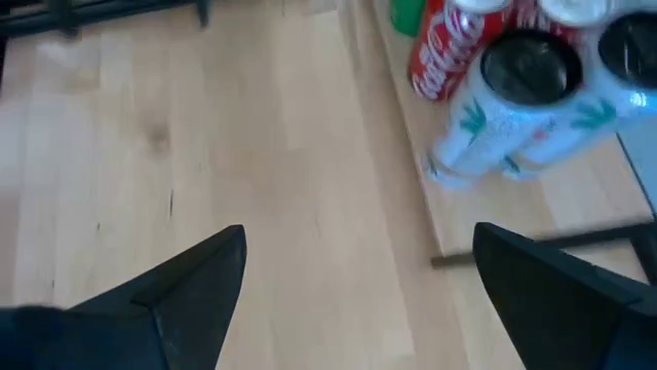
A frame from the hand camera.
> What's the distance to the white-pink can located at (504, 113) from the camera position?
18.8 cm.
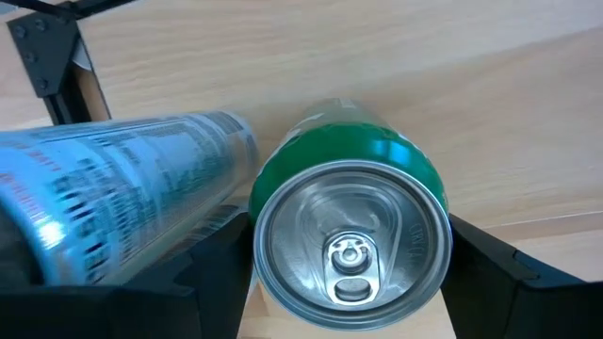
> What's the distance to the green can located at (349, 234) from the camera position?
8.0 cm.
